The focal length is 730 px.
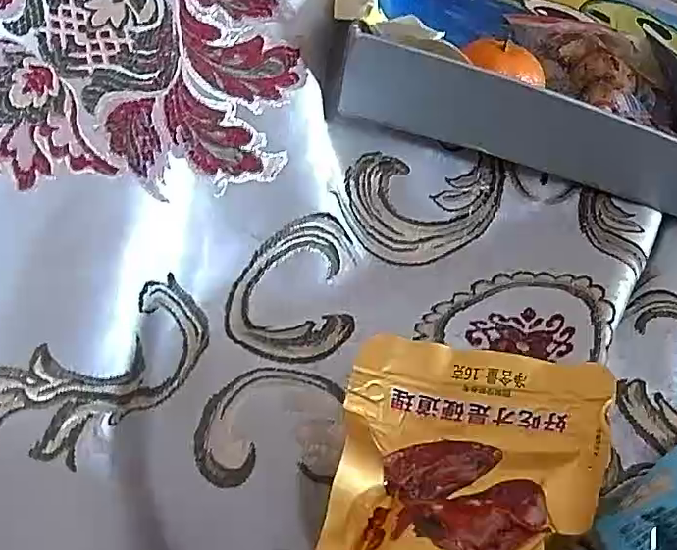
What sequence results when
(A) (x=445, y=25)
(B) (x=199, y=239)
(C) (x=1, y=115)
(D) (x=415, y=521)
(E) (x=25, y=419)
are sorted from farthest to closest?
(A) (x=445, y=25)
(B) (x=199, y=239)
(C) (x=1, y=115)
(E) (x=25, y=419)
(D) (x=415, y=521)

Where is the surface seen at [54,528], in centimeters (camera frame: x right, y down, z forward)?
(-6.9, 5.7, 15.6)

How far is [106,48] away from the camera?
243 millimetres

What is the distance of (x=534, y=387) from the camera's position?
15.5cm

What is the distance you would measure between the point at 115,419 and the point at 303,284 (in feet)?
0.281

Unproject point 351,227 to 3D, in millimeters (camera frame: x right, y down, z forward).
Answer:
(5, -18, 276)

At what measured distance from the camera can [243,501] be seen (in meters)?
0.187

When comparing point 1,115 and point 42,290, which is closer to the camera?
point 42,290

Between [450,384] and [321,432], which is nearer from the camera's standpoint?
[450,384]

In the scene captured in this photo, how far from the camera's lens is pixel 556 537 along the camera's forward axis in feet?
0.439

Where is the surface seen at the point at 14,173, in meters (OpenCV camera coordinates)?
(-0.100, -0.034, 0.209)

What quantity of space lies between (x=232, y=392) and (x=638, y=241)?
0.533 ft

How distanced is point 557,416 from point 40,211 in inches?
6.19

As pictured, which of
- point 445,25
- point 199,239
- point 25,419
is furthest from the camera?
point 445,25

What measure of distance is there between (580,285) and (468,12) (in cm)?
19.8

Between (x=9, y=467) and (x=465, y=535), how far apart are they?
0.110 metres

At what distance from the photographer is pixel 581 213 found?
27.7 centimetres

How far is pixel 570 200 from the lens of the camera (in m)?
0.283

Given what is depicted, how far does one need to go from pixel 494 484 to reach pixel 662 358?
0.113 metres

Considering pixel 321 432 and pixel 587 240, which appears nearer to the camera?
pixel 321 432

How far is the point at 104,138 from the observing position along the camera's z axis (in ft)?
0.755

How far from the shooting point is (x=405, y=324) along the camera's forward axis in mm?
230

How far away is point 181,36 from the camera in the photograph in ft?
0.859
